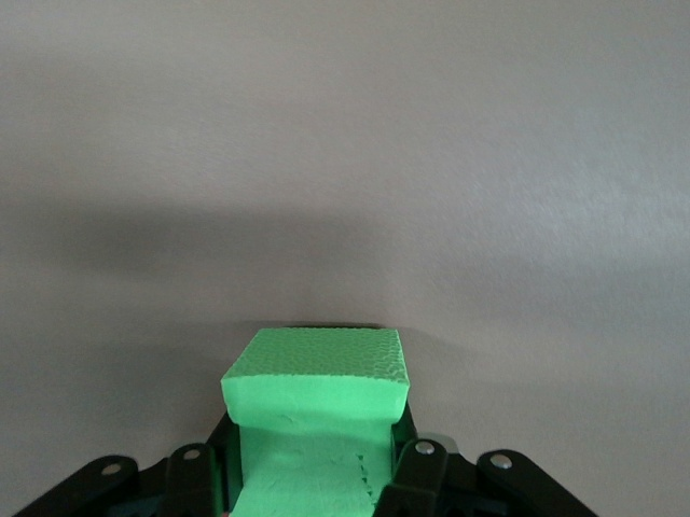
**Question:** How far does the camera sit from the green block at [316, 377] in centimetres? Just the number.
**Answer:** 12.4

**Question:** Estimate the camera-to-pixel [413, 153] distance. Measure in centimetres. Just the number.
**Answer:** 18.7

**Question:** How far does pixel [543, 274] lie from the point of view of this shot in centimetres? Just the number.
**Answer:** 18.8

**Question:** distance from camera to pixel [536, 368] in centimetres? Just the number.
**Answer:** 19.2

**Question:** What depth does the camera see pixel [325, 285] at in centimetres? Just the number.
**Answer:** 19.5

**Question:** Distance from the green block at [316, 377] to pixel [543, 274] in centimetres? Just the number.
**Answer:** 12.1

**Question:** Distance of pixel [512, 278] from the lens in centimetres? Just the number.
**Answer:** 18.9

